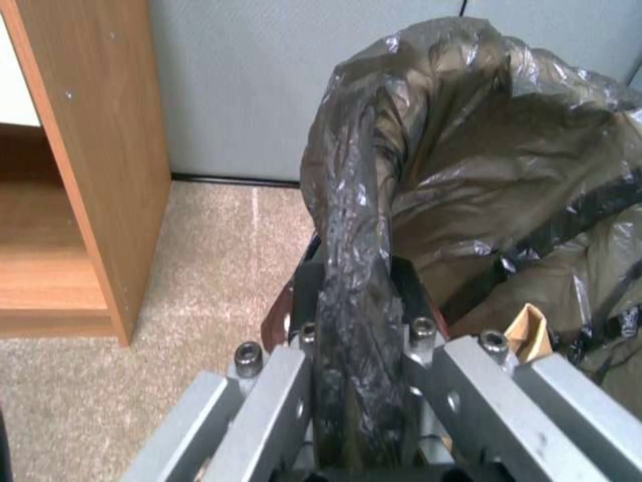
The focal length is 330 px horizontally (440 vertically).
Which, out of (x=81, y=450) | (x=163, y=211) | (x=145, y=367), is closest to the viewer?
(x=81, y=450)

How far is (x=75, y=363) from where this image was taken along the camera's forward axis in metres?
0.490

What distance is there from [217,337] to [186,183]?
327 mm

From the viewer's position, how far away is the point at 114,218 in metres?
0.447

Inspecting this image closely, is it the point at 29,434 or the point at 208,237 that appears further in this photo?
the point at 208,237

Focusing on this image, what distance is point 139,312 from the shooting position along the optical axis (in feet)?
1.809

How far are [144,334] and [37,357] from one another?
0.144 meters

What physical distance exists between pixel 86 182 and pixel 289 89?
1.287ft

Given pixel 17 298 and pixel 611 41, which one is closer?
pixel 17 298

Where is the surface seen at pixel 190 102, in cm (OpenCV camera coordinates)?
(-26.1, -21.0, 64.7)

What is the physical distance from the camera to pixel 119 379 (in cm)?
48.8

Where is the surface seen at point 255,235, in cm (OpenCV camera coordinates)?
(-14.2, -1.4, 70.0)

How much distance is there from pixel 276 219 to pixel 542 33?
0.602 m

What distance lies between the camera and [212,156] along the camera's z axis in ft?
2.398

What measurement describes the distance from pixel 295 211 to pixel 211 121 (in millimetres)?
232

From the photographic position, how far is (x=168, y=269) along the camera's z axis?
613 mm

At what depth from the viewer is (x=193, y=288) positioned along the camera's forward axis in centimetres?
59.8

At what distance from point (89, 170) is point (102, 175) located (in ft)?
0.103

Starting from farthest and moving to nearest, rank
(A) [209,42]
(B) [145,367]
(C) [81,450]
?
1. (A) [209,42]
2. (B) [145,367]
3. (C) [81,450]

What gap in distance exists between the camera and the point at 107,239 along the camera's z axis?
1.409 ft

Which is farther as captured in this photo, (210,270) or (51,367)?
(210,270)

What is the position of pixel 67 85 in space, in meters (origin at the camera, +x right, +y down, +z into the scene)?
(-0.258, -0.121, 0.328)

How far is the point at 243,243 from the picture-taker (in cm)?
68.1
